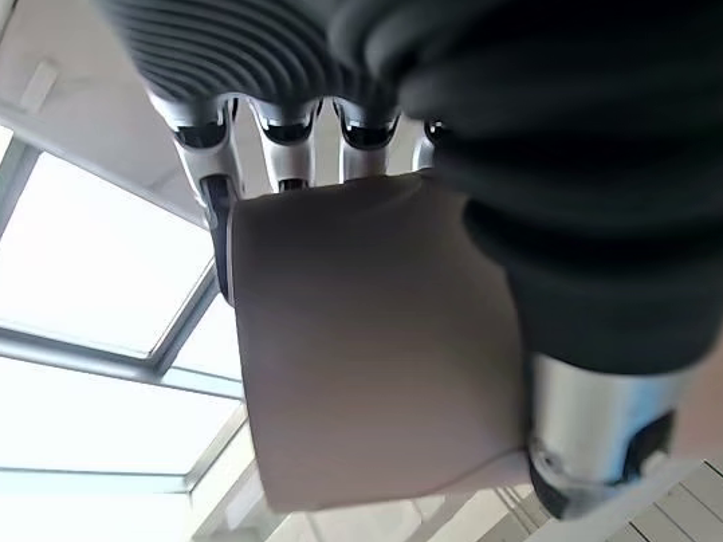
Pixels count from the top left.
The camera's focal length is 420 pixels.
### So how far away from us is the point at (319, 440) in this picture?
3.2 inches

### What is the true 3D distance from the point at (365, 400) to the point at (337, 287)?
1.0 inches

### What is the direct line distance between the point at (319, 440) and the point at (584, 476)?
1.9 inches

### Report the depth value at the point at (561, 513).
3.2 inches

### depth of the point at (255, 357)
3.2 inches

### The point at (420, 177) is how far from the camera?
3.9 inches

